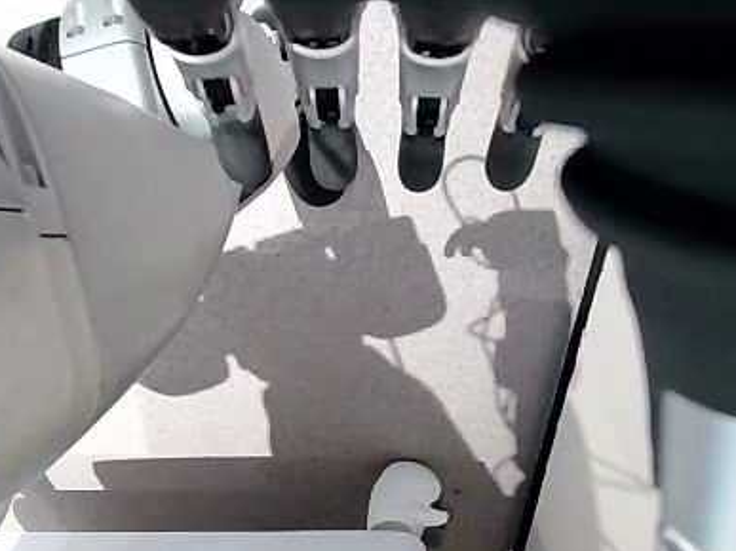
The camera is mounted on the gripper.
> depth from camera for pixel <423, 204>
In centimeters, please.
65.7 cm
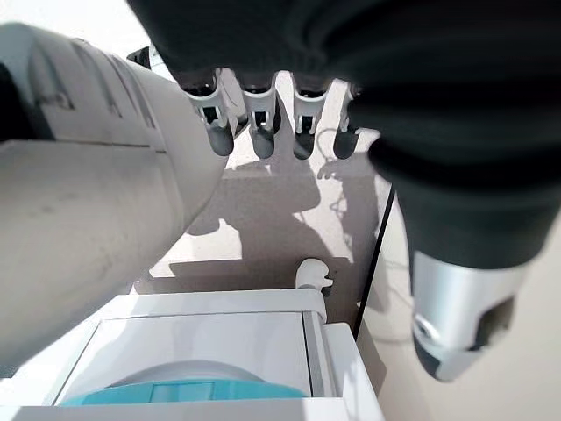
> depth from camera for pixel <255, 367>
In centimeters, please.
52.6 cm
